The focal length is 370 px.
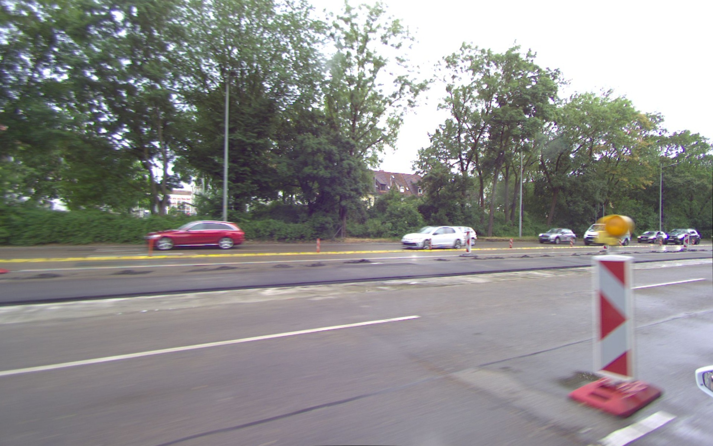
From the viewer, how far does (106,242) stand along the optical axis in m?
19.0

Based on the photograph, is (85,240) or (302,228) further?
(302,228)

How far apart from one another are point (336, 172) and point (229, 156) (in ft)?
23.2

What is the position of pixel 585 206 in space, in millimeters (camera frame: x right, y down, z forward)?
(25464, -2099, 41119)

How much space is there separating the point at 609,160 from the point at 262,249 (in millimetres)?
55056

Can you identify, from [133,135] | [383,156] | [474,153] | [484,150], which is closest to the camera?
[133,135]

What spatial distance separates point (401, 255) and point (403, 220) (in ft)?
46.6

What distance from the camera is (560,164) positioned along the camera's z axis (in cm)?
4023

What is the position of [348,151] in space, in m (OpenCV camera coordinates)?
(-0.80, -5.46, 27.89)

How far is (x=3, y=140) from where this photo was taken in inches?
736

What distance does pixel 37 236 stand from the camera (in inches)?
698

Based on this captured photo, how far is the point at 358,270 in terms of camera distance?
11255 mm

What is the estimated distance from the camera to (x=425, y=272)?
11482 millimetres

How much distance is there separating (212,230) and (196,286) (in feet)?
37.8

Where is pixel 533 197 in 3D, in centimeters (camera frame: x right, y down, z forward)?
(2198, -348, 4617)

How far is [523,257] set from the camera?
55.0 ft

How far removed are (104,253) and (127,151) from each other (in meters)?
11.3

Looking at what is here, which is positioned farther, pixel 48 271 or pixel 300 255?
pixel 300 255

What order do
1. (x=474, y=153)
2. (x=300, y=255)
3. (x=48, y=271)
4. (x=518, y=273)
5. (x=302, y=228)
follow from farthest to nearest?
(x=474, y=153)
(x=302, y=228)
(x=300, y=255)
(x=518, y=273)
(x=48, y=271)

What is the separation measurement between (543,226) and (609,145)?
10.2 meters

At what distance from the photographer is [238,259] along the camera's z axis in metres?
13.3

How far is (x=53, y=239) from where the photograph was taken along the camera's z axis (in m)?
18.3

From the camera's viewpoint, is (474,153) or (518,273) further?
(474,153)
